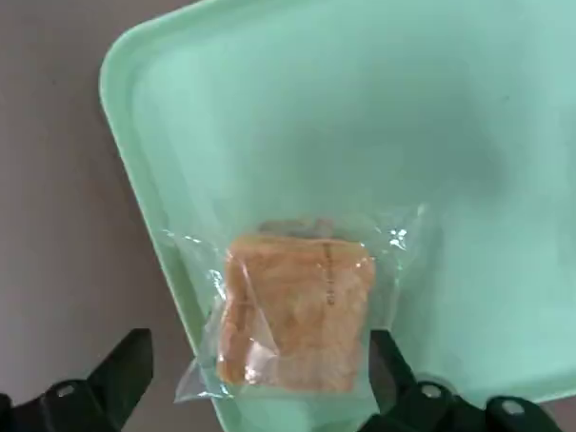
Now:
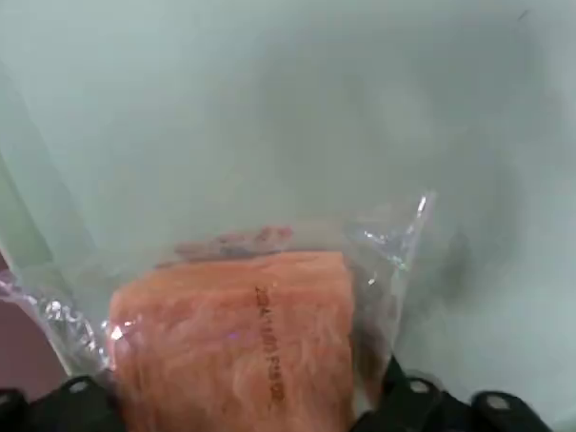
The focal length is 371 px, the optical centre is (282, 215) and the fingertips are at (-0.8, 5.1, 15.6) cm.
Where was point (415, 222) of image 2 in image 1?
[413, 223]
